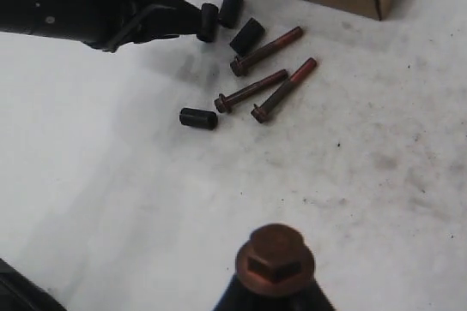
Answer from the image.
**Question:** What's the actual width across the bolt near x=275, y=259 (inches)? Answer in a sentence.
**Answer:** The physical width of the bolt near x=275, y=259 comes out to 0.7 in.

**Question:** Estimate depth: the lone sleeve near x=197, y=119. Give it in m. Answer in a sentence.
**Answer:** The lone sleeve near x=197, y=119 lies at roughly 0.399 m from the camera.

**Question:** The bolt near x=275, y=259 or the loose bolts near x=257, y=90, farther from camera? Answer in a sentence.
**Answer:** Depth comparison of the bolt near x=275, y=259 and the loose bolts near x=257, y=90: the farther is the loose bolts.

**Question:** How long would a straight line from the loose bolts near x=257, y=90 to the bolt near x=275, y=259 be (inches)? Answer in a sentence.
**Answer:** The estimated distance from the bolt near x=275, y=259 to the loose bolts near x=257, y=90 is 12.2 in.

